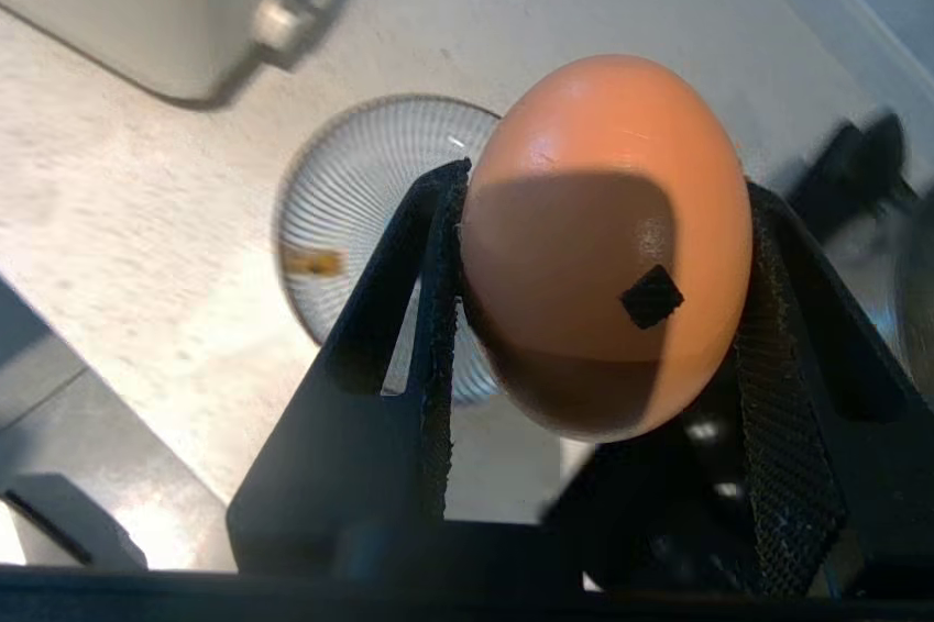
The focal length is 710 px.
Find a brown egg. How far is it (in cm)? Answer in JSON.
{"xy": [605, 218], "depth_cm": 10.0}
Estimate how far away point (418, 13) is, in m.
0.459
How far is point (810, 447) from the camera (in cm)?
8.3
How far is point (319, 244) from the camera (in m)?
0.382
